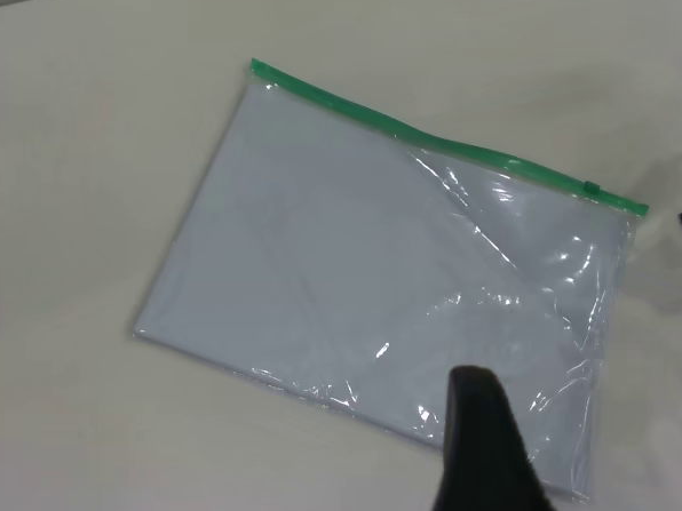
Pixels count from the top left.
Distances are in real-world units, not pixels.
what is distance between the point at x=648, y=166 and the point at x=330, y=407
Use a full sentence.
The distance from the point at x=648, y=166 to the point at x=330, y=407 is 29.7 cm.
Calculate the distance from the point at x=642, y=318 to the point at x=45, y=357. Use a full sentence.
A straight line from the point at x=642, y=318 to the point at x=45, y=357 would be 38.6 cm long.
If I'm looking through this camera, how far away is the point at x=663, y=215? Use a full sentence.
Along the camera's viewing axis, the point at x=663, y=215 is 51.2 cm out.
